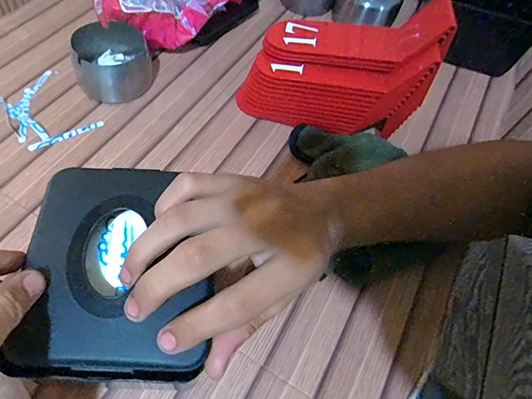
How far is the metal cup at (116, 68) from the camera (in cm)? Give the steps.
Edges: (71, 61), (153, 62)
True size ≈ 9.2 cm
Size in the image = √((153 − 71)² + (62 − 61)²) = 82 px
Focal length ≈ 380 px
Distance from the camera = focal length × true size / size in the image = 380 × 9.2 / 82 = 42.6 cm
